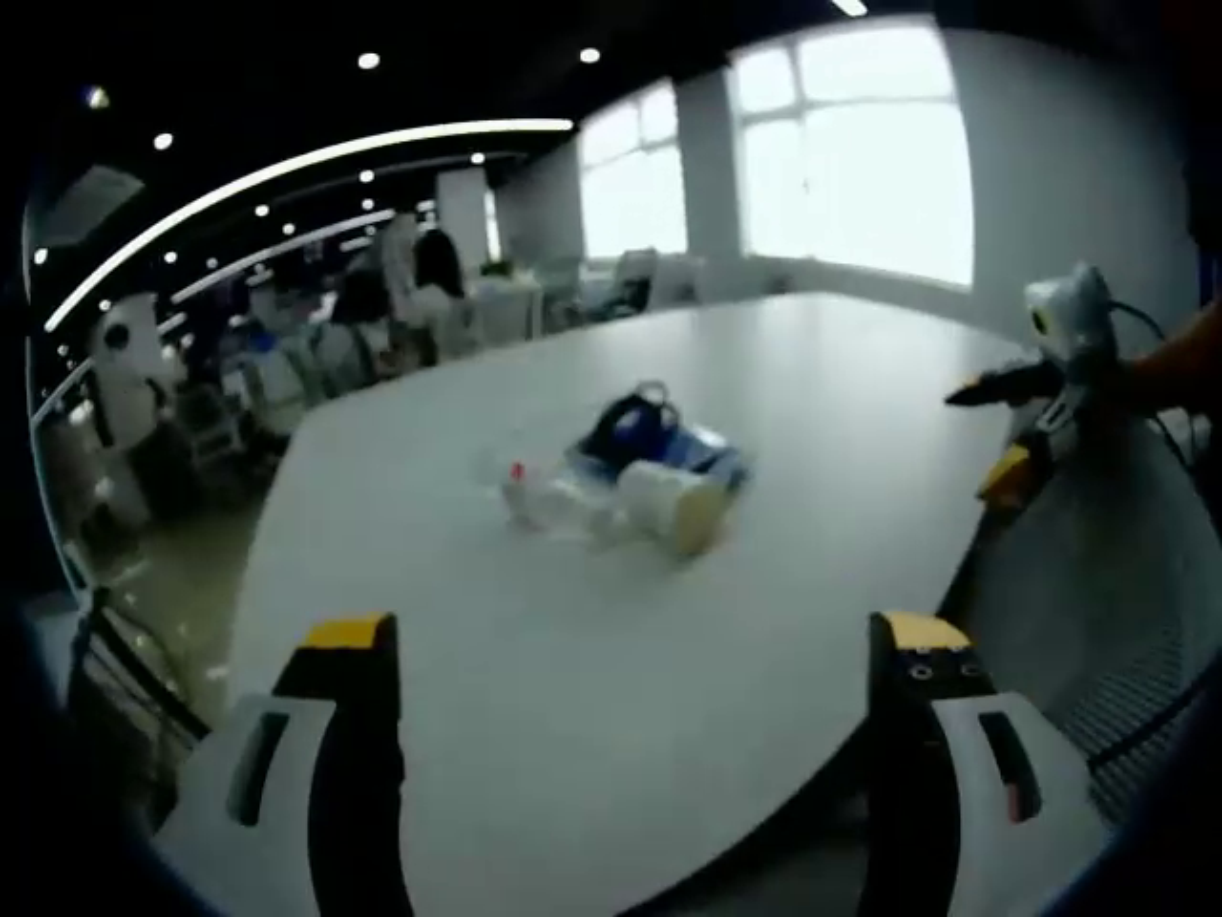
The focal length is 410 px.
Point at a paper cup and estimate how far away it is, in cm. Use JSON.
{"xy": [676, 505], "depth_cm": 32.2}
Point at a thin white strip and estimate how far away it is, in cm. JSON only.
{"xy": [510, 125], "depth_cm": 331.9}
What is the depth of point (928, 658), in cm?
6.7
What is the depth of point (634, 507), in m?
0.369
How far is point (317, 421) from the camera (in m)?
0.781
